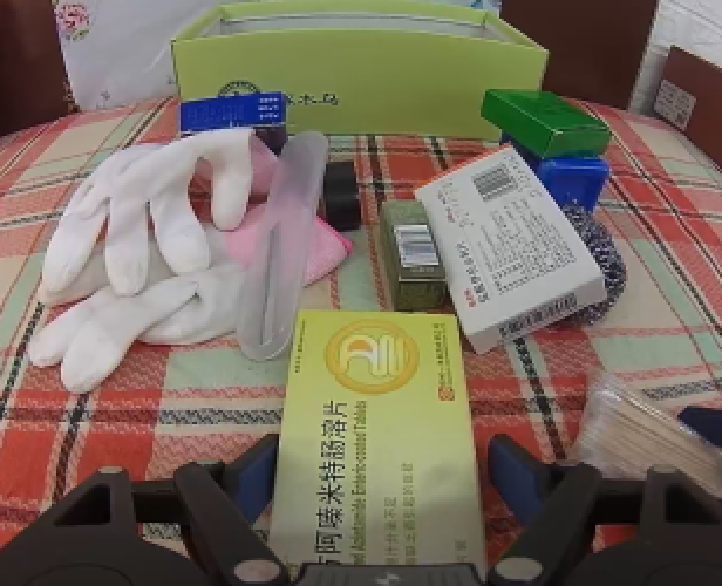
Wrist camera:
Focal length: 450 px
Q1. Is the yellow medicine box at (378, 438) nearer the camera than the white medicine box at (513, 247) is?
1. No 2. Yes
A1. 2.

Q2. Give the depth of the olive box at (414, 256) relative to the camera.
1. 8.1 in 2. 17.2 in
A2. 1.

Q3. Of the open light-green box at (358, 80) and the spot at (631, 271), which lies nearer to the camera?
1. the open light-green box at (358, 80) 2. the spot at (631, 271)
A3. 2.

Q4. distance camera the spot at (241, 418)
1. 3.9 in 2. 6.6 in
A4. 2.

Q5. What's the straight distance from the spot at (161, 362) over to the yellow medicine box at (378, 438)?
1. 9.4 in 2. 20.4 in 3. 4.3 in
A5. 3.

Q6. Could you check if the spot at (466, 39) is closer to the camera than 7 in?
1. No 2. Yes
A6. 1.

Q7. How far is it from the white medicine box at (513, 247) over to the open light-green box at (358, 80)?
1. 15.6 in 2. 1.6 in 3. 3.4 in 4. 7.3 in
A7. 4.

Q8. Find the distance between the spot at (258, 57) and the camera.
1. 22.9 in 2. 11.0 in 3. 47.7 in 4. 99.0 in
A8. 2.

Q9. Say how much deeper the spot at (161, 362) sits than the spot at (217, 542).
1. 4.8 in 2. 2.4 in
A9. 1.

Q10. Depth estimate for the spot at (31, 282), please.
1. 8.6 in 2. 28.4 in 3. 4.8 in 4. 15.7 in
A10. 1.

